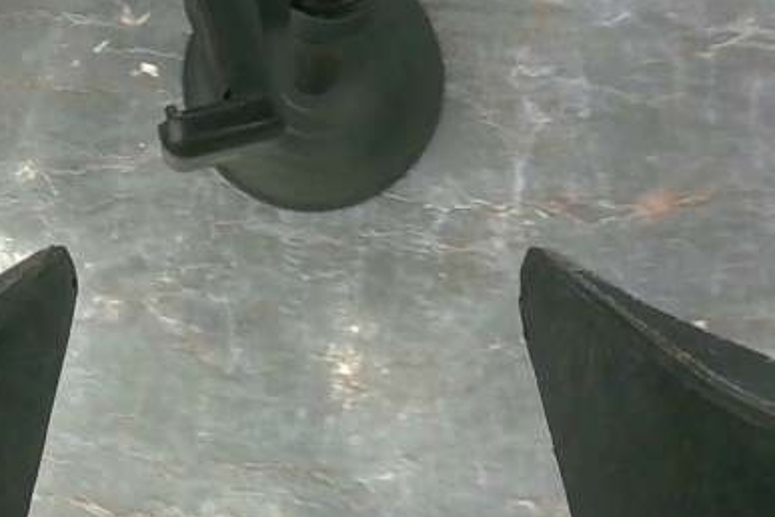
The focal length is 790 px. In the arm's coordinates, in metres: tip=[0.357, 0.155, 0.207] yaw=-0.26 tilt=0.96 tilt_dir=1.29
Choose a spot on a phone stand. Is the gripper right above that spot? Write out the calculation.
Phone stand: pixel (313, 77)
Spot straight below the gripper: (289, 249)
Offset right in the picture ≈ 0.010 m
Offset up in the picture ≈ 0.071 m
Picture right, in the arm's axes = (cos(yaw), sin(yaw)) = (cos(-0.26), sin(-0.26)) = (0.966, -0.257)
Picture up, in the arm's axes = (-sin(yaw), cos(yaw)) = (0.257, 0.966)
Move = offset right × picture right + offset up × picture up = 0.010 × (0.966, -0.257) + 0.071 × (0.257, 0.966) = (0.028, 0.066) m
Target = tip + move = (0.357, 0.155) + (0.028, 0.066) = (0.385, 0.221) m
Length of the move = √(0.028² + 0.066²) = 0.072 m
Lined up (within 0.02 m)? 0.072 ≥ 0.02, so no
